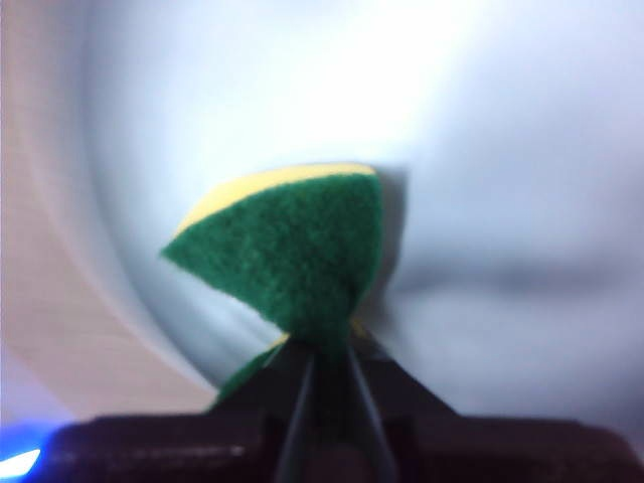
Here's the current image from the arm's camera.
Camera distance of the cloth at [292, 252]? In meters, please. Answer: Approx. 0.132 meters.
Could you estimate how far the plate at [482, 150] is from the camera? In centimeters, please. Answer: Approx. 15.0 centimeters.
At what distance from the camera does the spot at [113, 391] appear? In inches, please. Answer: Approx. 7.7 inches.
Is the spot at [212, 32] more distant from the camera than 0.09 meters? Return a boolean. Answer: True
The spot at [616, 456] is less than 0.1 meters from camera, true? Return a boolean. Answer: True
